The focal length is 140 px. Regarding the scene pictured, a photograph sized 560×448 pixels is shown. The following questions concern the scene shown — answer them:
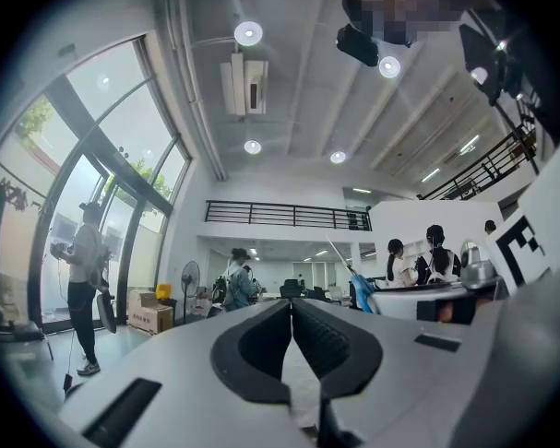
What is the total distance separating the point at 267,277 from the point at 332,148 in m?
6.819

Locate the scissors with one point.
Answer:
(358,284)

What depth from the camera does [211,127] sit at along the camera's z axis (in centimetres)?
407.0

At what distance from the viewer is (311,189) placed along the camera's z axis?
5.092m

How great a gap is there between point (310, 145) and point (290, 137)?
953mm

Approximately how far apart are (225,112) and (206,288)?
602.7cm

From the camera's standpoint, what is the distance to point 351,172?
5.539 meters

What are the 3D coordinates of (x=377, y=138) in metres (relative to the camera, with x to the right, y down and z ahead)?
(3.812, -3.419, 4.297)

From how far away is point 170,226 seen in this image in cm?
303.4

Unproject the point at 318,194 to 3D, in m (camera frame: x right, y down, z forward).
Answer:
(1.442, -1.095, 5.032)

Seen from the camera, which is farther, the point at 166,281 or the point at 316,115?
the point at 316,115

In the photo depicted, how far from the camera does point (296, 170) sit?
5341 mm

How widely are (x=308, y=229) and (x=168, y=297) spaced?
4185 mm

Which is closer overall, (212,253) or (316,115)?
(316,115)

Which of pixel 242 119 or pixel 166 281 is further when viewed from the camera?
pixel 242 119

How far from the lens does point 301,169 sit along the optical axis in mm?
5371

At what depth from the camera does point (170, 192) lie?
10.566 ft

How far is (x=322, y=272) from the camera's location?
7.025 metres
